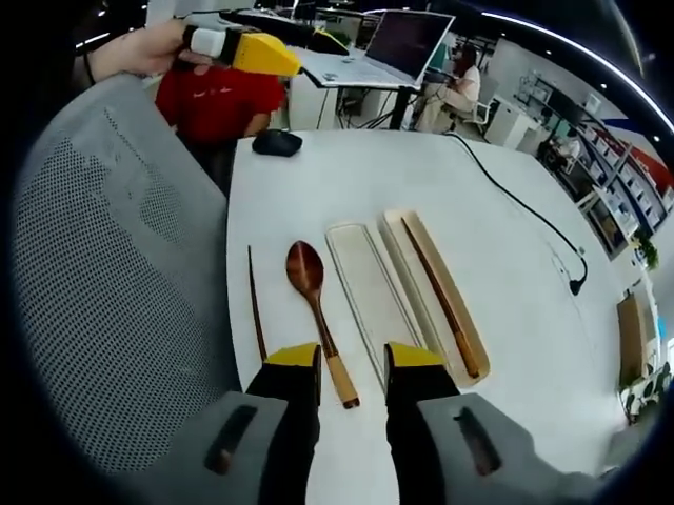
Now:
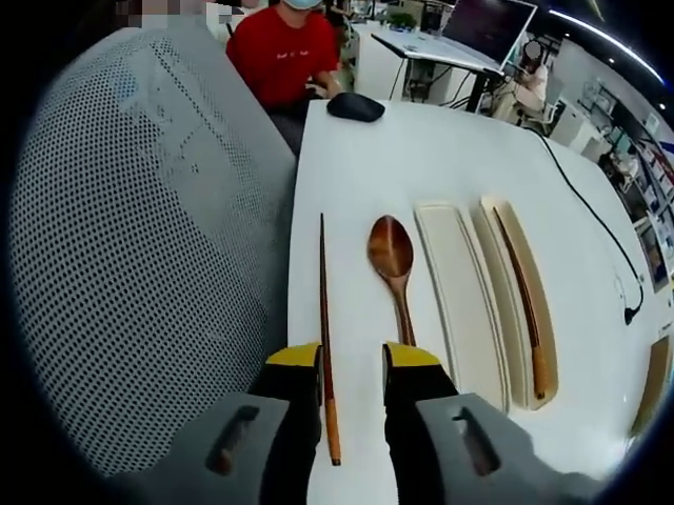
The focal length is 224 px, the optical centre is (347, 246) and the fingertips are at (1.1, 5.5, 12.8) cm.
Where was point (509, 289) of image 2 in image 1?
[415, 289]
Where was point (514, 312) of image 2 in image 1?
[423, 308]
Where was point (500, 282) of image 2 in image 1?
[409, 283]
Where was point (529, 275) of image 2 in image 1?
[440, 273]
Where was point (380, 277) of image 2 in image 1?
[298, 291]
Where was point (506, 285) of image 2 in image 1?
[412, 286]
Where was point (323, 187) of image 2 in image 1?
[249, 223]
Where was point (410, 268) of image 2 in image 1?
[321, 282]
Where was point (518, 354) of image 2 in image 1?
[435, 342]
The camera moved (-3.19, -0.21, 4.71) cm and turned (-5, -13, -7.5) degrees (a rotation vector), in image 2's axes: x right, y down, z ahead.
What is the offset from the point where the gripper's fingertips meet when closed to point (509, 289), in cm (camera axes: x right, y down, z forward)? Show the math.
In image 1: (415, 289)
Lens distortion: too large to triangulate
Depth by eye ≈ 17.3 cm
Right of the camera ≈ 15.7 cm
Down from the camera ≈ 4.3 cm
Offset = (right, down, depth) − fingertips = (15.7, 4.3, 17.3) − (1.1, 5.5, 12.8) = (14.6, -1.2, 4.5) cm
Between the fingers? no
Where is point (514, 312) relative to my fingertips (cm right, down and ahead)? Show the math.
In image 1: (423, 308)
Lens distortion: too large to triangulate
Depth by eye ≈ 16.1 cm
Right of the camera ≈ 15.8 cm
Down from the camera ≈ 6.3 cm
Offset = (right, down, depth) − fingertips = (15.8, 6.3, 16.1) − (1.1, 5.5, 12.8) = (14.7, 0.8, 3.3) cm
Between the fingers? no
